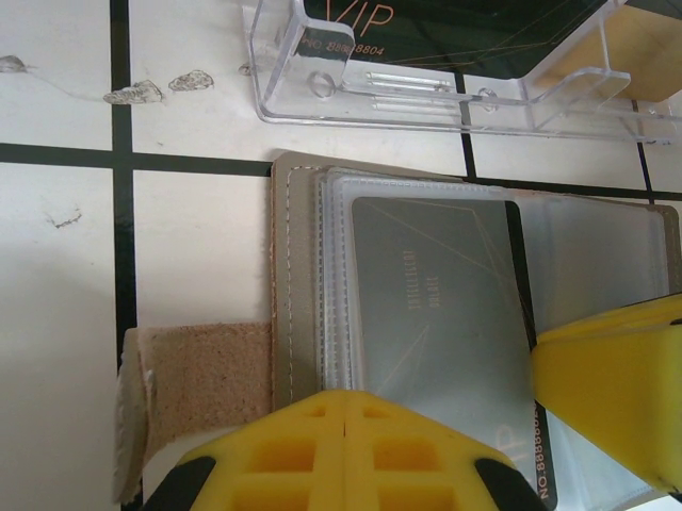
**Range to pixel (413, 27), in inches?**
4.4

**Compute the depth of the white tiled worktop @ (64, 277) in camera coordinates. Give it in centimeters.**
8.2

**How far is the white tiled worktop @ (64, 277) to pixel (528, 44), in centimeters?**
14.1

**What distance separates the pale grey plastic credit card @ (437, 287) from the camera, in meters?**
0.108

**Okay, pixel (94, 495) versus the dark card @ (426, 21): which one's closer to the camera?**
pixel (94, 495)

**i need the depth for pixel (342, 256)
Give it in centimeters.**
10.0

